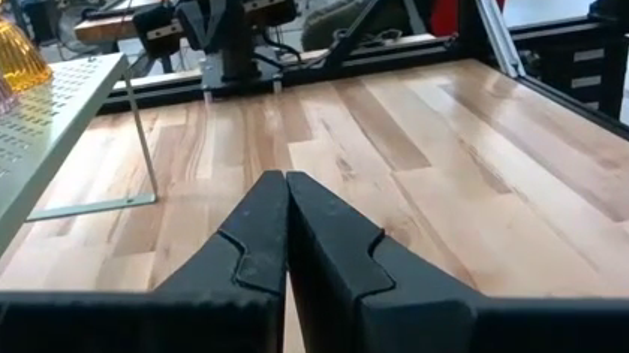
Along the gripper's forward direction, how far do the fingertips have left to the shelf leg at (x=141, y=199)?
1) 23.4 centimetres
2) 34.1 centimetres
2)

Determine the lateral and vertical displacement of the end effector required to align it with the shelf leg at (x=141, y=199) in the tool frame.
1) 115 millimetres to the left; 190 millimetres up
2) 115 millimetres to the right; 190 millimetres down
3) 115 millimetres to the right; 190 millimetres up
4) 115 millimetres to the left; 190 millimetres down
4)

